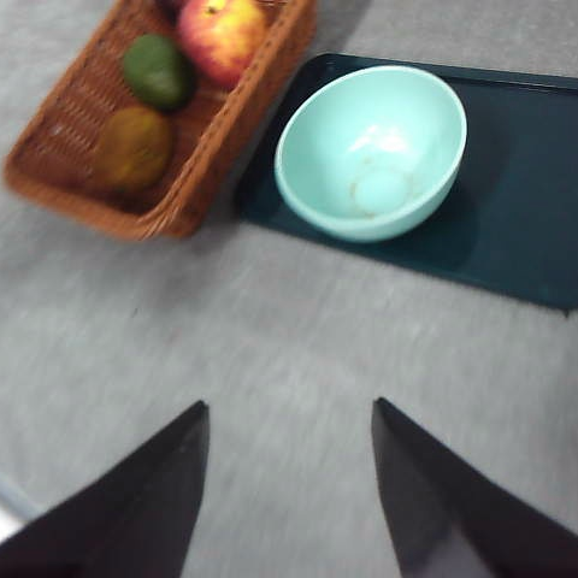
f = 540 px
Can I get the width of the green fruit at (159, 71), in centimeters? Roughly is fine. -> Looks like 6 centimeters.
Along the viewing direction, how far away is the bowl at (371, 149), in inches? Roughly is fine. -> The depth is 16 inches.
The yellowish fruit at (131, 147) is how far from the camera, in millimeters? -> It's 441 millimeters away.
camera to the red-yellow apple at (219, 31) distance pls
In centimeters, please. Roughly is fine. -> It's 42 centimeters away.
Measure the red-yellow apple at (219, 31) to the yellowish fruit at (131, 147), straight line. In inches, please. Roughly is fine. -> Around 4 inches, point to point.
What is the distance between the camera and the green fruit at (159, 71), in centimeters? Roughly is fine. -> 45 centimeters.
